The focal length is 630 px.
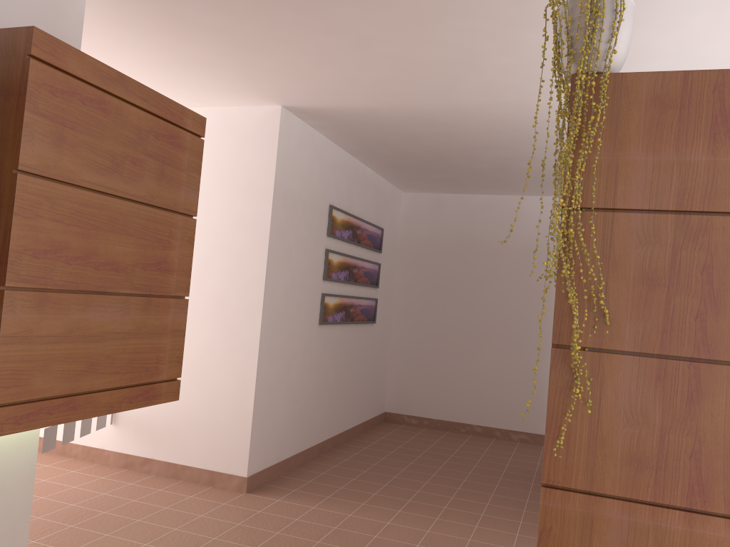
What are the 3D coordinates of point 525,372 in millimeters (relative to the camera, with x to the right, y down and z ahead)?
(1620, 1006, 6398)

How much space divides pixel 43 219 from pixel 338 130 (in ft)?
9.62

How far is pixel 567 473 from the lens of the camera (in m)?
1.79

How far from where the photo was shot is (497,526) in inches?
149

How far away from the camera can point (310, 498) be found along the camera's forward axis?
4.02 metres

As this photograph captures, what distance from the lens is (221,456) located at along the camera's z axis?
408 cm

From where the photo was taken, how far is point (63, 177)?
1.99 m

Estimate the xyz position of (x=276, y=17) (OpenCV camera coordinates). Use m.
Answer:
(-0.39, -1.13, 2.80)

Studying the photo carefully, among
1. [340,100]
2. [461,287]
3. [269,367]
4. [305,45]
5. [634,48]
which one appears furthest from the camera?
[461,287]

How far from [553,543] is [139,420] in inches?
128

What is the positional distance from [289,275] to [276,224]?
0.40 meters

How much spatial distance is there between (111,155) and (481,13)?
5.13 ft

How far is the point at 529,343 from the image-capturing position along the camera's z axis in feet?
21.0

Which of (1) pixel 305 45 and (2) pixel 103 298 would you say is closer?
(2) pixel 103 298

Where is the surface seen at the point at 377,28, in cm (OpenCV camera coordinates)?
(6, -109, 283)

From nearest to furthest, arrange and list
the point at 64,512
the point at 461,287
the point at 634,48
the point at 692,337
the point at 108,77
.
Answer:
the point at 692,337 → the point at 108,77 → the point at 634,48 → the point at 64,512 → the point at 461,287

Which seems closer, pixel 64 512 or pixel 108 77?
pixel 108 77

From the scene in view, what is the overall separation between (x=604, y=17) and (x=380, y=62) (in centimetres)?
160

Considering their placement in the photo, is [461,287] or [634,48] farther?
[461,287]

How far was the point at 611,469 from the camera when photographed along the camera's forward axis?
175 centimetres

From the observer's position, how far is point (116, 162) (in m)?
2.20

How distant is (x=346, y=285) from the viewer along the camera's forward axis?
5454 mm

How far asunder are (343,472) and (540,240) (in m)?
3.19
